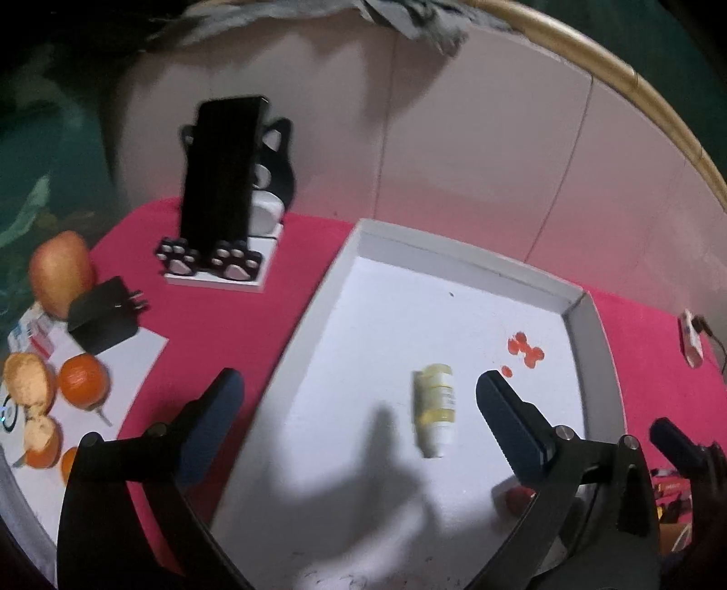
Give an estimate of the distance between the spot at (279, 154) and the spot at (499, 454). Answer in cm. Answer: 29.7
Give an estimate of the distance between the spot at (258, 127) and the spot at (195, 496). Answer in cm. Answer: 27.2
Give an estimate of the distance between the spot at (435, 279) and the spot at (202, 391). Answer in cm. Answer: 21.8
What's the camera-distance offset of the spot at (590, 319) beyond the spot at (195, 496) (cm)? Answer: 9.2
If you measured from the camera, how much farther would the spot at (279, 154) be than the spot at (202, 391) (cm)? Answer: 6.2
